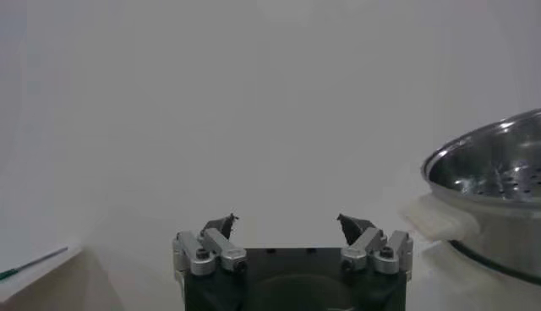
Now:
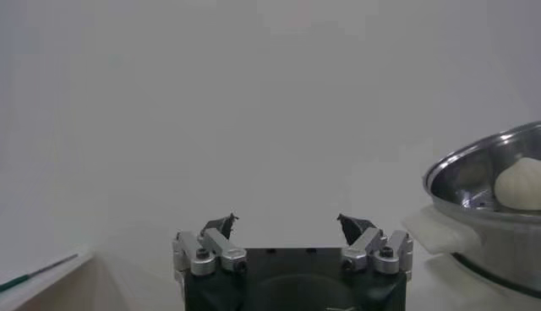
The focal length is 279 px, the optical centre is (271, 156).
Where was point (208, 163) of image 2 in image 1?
[202, 154]
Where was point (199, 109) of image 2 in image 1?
[192, 99]
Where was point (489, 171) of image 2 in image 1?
[487, 160]
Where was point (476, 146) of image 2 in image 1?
[475, 134]
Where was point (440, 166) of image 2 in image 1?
[439, 154]
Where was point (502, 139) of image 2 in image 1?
[502, 127]
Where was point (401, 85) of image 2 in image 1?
[399, 76]
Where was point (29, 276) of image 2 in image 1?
[16, 270]
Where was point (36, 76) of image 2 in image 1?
[24, 63]
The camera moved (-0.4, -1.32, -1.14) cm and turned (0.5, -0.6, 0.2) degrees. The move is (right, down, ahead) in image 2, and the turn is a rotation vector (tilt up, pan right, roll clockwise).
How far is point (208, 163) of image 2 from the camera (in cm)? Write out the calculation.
Match in image 1: (202, 154)
Lens distortion: small
With the camera's turn undone = (202, 154) rotated by (-0.5, 0.6, -0.2) degrees = (205, 157)
Disparity in y = 157 - 163 = -6 px, too small to triangulate
Depth by eye ~ 61.1 cm
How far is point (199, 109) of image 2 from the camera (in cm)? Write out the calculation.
Match in image 1: (192, 99)
Lens distortion: small
With the camera's turn undone = (192, 99) rotated by (-0.5, 0.6, -0.2) degrees = (195, 102)
Disparity in y = 102 - 109 = -7 px, too small to triangulate
Depth by eye ~ 59.3 cm
